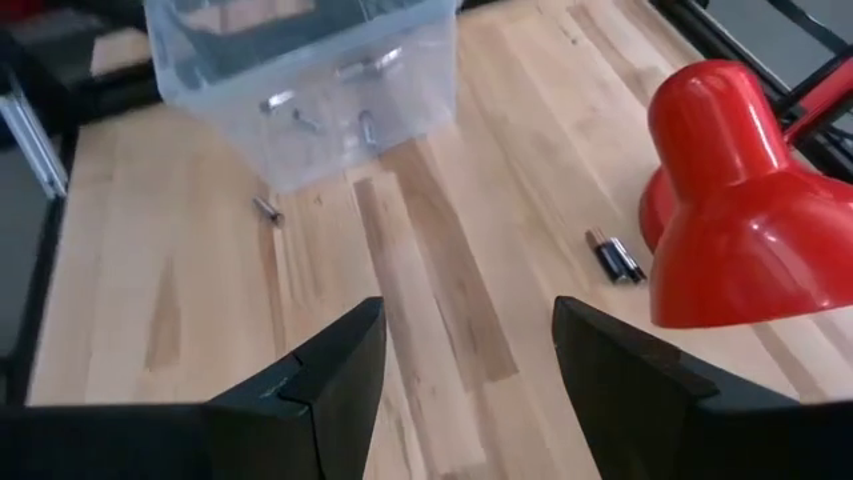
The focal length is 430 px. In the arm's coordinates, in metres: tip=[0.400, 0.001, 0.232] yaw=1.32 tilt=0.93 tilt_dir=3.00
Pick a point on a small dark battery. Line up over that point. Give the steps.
Small dark battery: pixel (603, 247)
Going straight down, the gripper lands at: (496, 440)
Error right in the image ≈ 0.100 m
Error up in the image ≈ 0.147 m
Image right, in the arm's axes = (cos(yaw), sin(yaw)) = (cos(1.32), sin(1.32)) = (0.248, 0.969)
Image up, in the arm's axes = (-sin(yaw), cos(yaw)) = (-0.969, 0.248)
Move = error right × image right + error up × image up = 0.100 × (0.248, 0.969) + 0.147 × (-0.969, 0.248) = (-0.118, 0.133) m
Goal = tip + move = (0.400, 0.001) + (-0.118, 0.133) = (0.282, 0.134) m
Length of the move = √((-0.118)² + 0.133²) = 0.178 m
Lined up to begin with (within 0.02 m)? 0.178 ≥ 0.02, so no
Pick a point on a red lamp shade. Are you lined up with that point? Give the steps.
Red lamp shade: pixel (753, 254)
Going straight down, the gripper lands at: (496, 440)
Error right in the image ≈ 0.123 m
Error up in the image ≈ 0.057 m
Image right, in the arm's axes = (cos(yaw), sin(yaw)) = (cos(1.32), sin(1.32)) = (0.248, 0.969)
Image up, in the arm's axes = (-sin(yaw), cos(yaw)) = (-0.969, 0.248)
Move = error right × image right + error up × image up = 0.123 × (0.248, 0.969) + 0.057 × (-0.969, 0.248) = (-0.025, 0.133) m
Goal = tip + move = (0.400, 0.001) + (-0.025, 0.133) = (0.375, 0.134) m
Length of the move = √((-0.025)² + 0.133²) = 0.135 m
Lined up (within 0.02 m)? 0.135 ≥ 0.02, so no
